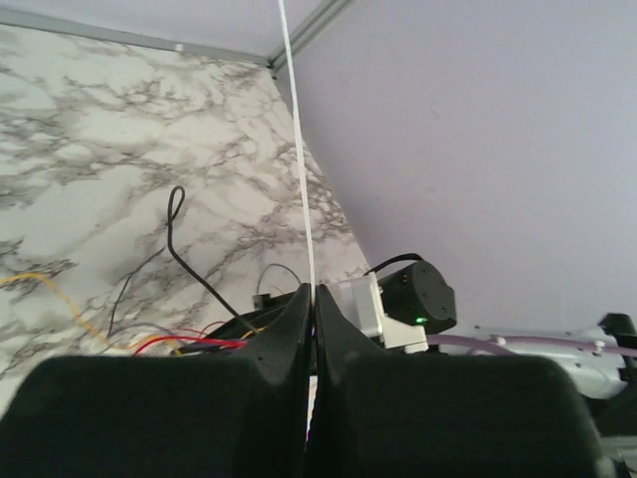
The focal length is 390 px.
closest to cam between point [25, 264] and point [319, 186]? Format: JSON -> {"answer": "point [25, 264]"}
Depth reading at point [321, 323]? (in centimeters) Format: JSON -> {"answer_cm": 10.1}
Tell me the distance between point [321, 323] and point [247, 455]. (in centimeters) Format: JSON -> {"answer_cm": 6.6}
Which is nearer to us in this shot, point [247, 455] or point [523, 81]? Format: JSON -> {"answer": "point [247, 455]"}
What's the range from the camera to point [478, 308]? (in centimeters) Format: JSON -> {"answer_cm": 85.4}
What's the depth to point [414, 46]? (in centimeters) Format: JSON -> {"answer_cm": 78.3}
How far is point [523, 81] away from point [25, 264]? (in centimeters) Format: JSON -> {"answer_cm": 80.1}
